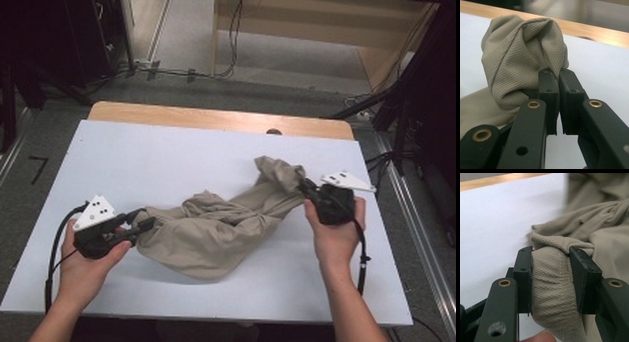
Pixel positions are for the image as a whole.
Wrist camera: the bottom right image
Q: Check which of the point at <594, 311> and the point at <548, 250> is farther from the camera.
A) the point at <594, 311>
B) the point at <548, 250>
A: B
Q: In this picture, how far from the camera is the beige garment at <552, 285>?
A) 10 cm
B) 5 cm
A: A
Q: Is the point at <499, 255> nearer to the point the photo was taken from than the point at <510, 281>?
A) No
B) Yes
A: A
